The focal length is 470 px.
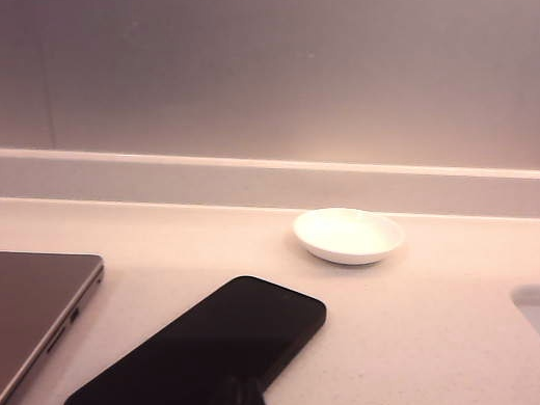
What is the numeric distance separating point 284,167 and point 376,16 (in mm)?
180

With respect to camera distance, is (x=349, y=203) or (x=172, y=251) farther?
(x=349, y=203)

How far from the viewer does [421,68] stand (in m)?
0.496

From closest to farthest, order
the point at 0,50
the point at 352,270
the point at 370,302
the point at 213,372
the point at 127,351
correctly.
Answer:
the point at 213,372, the point at 127,351, the point at 370,302, the point at 352,270, the point at 0,50

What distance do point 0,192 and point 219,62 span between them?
0.928 ft

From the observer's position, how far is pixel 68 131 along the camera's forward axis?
526mm

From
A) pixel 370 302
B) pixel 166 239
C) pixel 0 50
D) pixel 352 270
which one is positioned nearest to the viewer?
pixel 370 302

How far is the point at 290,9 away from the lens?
1.564 feet

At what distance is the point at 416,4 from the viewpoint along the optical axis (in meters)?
0.473

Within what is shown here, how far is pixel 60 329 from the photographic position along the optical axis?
299mm

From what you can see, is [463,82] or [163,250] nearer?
[163,250]

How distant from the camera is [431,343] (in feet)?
1.043

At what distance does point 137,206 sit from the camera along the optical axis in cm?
53.0

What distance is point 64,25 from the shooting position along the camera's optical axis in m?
0.484

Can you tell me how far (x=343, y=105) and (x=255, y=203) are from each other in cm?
14.4

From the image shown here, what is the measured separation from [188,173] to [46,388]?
0.292 meters

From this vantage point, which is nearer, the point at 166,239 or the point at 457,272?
the point at 457,272

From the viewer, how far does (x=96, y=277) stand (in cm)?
35.5

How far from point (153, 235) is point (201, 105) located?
0.495ft

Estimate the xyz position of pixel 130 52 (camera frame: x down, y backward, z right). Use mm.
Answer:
(-153, -493, -142)

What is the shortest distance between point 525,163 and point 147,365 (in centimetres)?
46.6

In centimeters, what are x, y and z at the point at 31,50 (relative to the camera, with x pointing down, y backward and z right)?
(-15.4, -49.4, -24.1)

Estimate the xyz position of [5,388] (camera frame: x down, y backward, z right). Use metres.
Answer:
(0.094, -0.240, -0.132)
